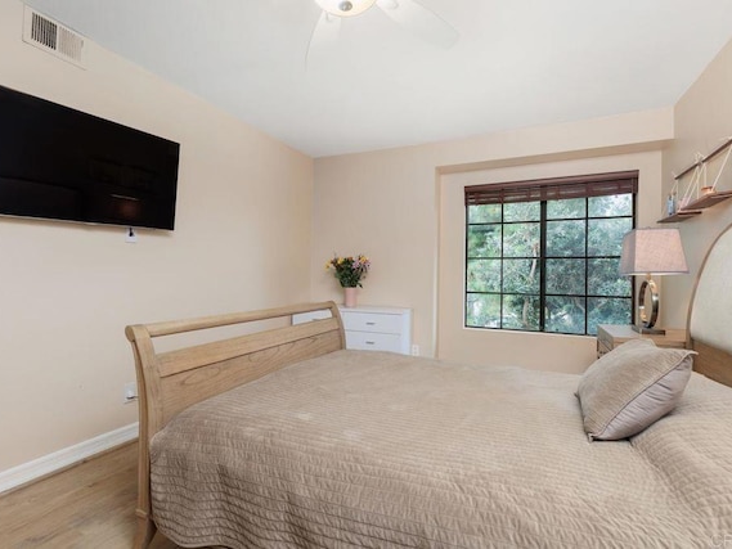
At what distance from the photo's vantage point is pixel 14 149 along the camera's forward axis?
1.81m

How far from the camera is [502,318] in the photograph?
3853 mm

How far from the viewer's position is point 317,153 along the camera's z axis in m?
4.17

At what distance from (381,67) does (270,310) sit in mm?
1686

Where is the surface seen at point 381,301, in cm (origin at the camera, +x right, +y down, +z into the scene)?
(16, 28, 403)

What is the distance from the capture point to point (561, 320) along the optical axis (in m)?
3.62

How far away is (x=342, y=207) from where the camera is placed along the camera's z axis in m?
4.19

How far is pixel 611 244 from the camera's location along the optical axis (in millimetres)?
3427

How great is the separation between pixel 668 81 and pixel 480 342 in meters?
2.51

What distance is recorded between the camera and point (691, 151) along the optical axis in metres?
2.60

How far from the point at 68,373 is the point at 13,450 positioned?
1.36ft

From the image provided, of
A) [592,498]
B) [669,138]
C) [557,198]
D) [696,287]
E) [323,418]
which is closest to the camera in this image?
[592,498]

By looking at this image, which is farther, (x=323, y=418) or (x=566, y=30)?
(x=566, y=30)

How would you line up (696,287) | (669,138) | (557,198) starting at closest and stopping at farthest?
(696,287) → (669,138) → (557,198)

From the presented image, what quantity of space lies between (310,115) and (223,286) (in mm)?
1593

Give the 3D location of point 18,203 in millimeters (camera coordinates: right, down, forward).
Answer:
(-1699, -346, 1849)

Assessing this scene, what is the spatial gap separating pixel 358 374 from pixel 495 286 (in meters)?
2.47

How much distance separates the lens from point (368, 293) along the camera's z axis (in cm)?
409

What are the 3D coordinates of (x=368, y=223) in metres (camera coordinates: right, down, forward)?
(0.03, -0.55, 4.07)

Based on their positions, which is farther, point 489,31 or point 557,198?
point 557,198

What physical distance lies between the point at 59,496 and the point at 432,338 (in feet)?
9.64

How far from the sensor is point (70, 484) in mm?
1936

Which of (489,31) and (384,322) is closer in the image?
(489,31)
